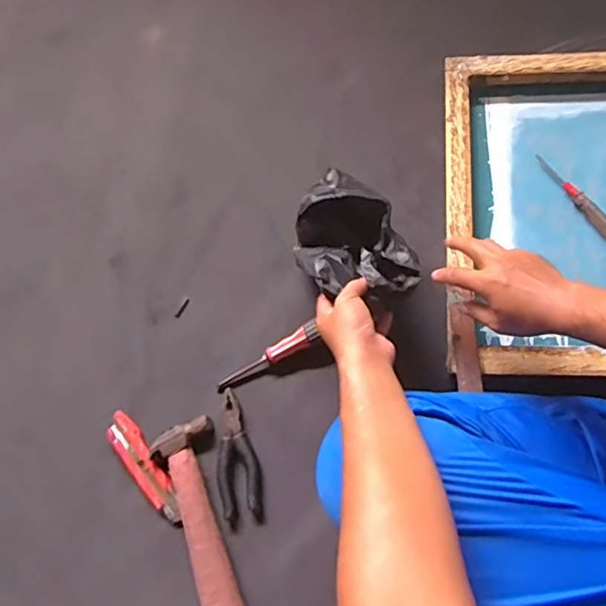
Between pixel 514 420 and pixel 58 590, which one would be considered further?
pixel 58 590

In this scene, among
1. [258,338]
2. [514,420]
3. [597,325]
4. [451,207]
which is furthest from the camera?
[258,338]

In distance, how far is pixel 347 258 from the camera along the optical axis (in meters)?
0.672

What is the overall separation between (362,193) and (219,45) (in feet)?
1.660

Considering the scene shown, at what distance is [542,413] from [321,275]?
295 mm

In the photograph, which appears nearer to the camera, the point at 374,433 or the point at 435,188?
the point at 374,433

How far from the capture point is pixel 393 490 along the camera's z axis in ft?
1.560

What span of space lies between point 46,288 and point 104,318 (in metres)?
0.107

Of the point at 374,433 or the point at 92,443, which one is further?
the point at 92,443

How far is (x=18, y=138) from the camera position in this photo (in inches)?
37.99

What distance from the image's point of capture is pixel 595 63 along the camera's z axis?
0.690 m

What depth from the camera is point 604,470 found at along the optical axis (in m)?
0.558

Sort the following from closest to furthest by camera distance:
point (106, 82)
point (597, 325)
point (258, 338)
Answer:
point (597, 325), point (258, 338), point (106, 82)

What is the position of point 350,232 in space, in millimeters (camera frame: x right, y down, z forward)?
(63, -93, 687)

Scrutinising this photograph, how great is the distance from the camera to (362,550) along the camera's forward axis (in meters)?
0.450

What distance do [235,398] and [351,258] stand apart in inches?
9.52

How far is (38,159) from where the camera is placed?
0.946m

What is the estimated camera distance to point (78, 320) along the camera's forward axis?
87.3cm

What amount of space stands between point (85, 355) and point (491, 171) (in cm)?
63.0

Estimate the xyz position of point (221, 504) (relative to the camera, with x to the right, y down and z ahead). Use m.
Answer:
(-0.085, 0.230, 0.750)

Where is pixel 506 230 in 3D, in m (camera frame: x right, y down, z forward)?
(0.282, -0.100, 0.714)

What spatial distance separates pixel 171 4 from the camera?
0.986m

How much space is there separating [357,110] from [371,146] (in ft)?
0.223
